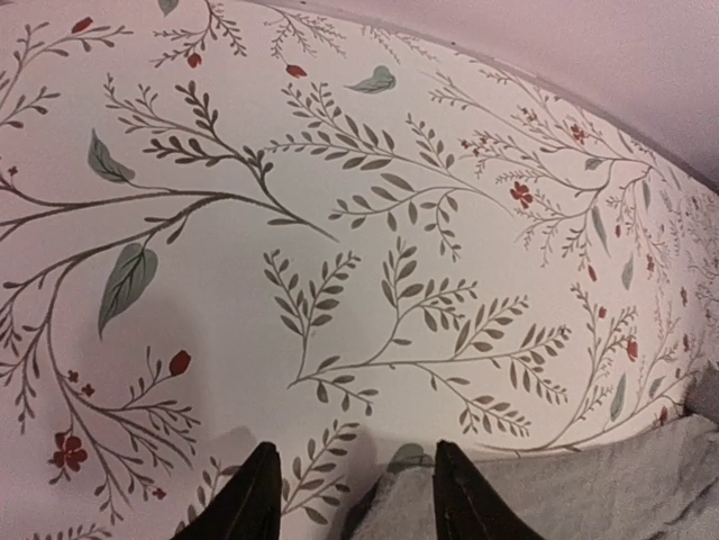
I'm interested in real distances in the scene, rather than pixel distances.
The vector from pixel (417, 39) to pixel (65, 460) has a length of 243 millimetres.
Pixel (564, 149) lies at a distance from pixel (653, 143) of about 198 millimetres.
The direct distance between pixel (282, 289) and pixel (289, 493) works out to 70 millimetres.
